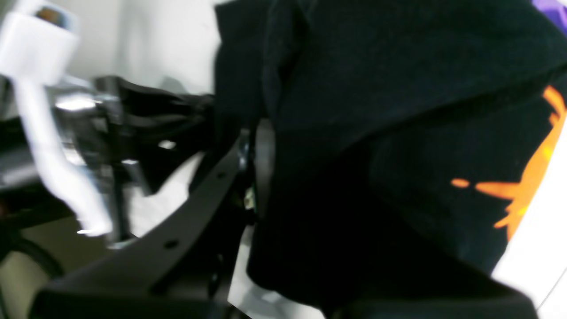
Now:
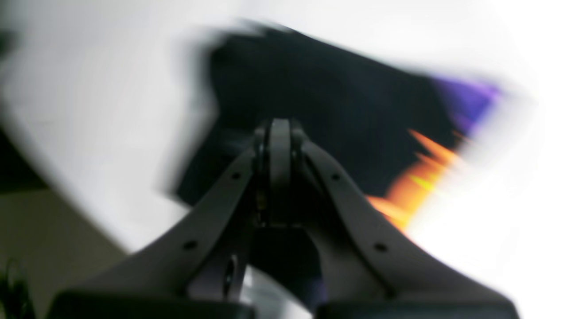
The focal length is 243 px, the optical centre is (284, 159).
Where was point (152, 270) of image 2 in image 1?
on the gripper
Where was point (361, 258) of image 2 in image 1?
on the gripper
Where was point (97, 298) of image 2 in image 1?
on the gripper
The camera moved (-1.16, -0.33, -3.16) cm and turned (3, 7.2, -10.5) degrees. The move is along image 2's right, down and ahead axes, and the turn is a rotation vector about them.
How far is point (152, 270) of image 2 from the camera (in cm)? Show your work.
Same point in image 1: it moves with the camera, so can't triangulate
Estimated depth ~ 5.0 cm
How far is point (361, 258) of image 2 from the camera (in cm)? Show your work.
Same point in image 1: it moves with the camera, so can't triangulate
Estimated depth ~ 5.6 cm
